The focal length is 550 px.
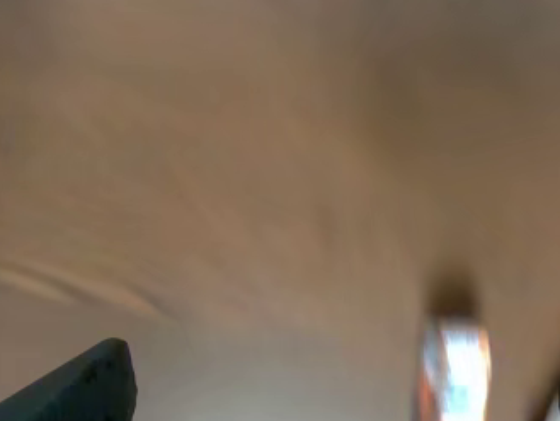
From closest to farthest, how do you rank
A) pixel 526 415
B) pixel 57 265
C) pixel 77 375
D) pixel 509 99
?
1. pixel 77 375
2. pixel 526 415
3. pixel 509 99
4. pixel 57 265

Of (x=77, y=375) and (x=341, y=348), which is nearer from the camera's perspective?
(x=77, y=375)

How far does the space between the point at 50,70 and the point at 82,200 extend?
95mm

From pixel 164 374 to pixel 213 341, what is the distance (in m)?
0.04

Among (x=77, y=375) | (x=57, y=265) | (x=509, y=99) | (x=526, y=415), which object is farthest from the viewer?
(x=57, y=265)

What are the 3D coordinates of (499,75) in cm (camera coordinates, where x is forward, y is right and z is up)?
(35.2, 14.7, 9.0)

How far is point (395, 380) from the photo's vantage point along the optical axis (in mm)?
335

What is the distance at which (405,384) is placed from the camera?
0.33m

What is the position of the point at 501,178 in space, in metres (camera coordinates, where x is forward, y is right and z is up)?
(0.343, 0.143, 0.021)

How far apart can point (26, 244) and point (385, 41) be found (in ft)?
0.89

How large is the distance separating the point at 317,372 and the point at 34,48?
0.29 meters

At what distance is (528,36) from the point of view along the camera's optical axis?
1.158ft

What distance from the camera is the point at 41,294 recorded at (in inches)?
14.63

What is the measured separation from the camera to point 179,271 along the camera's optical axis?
0.36 meters

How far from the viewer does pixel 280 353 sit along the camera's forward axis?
13.65 inches

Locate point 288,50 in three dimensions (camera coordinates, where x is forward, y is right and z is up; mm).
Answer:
(374, 6, 109)

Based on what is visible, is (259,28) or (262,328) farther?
(259,28)

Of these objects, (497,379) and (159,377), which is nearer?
(497,379)

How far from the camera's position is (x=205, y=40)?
0.38m

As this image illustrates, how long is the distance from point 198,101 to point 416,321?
0.20m

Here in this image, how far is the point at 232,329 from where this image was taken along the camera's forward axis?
352mm

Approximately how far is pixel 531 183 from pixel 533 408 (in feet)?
0.45

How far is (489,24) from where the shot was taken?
0.36m
